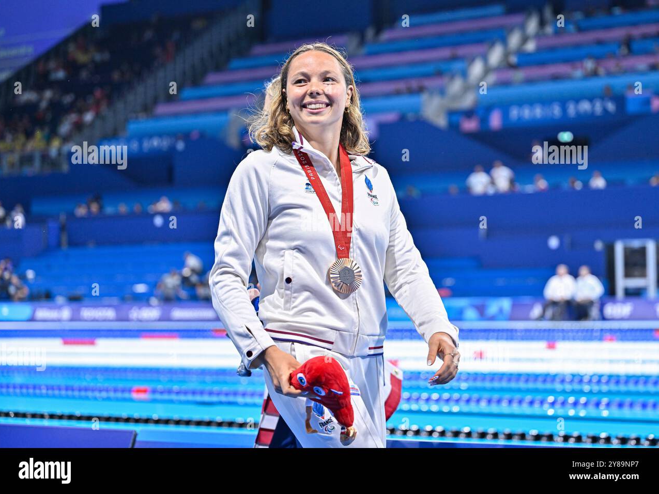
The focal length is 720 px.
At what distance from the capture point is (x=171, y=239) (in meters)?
11.0

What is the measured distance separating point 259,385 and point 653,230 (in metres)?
6.22

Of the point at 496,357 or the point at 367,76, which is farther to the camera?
the point at 367,76

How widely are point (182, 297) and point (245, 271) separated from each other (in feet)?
26.4

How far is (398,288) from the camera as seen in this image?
1.71 metres

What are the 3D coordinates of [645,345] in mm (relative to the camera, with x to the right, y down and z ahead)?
(2384, 743, 5440)

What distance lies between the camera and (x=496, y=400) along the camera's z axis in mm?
4341

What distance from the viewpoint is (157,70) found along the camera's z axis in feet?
53.4

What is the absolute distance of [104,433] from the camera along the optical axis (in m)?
2.36

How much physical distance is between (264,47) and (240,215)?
16.7 metres

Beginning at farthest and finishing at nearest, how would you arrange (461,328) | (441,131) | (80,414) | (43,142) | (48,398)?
(43,142) → (441,131) → (461,328) → (48,398) → (80,414)

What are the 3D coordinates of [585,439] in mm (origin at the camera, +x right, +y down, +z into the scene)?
(1011, 760, 2847)

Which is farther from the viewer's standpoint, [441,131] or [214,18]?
[214,18]

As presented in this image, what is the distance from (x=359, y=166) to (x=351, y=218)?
0.16 meters

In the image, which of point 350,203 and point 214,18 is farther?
point 214,18

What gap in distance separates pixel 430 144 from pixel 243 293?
1030cm

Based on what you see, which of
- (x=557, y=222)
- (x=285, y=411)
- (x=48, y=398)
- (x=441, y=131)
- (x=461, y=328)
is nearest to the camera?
(x=285, y=411)

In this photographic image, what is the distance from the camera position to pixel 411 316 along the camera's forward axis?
1675 millimetres

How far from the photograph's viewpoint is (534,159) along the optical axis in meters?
11.1

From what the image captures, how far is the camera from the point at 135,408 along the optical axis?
4635 mm

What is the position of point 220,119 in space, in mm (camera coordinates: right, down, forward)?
(-2138, -2508, 14123)

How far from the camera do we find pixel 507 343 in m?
5.31

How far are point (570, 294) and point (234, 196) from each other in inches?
280
